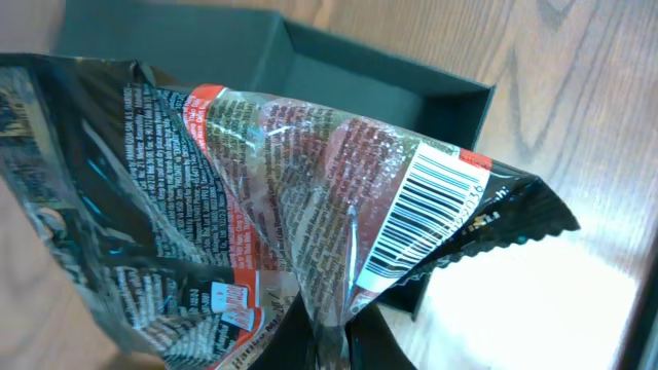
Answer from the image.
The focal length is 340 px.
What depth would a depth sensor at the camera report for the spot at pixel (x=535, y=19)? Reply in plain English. Approximately 33.6 centimeters.
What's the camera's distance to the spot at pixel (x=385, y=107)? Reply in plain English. 33.6 centimeters, roughly.
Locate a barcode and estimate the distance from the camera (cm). (x=427, y=211), 6.2 centimeters
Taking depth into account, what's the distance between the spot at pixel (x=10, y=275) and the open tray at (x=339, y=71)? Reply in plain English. I'd say 41.0 centimeters.
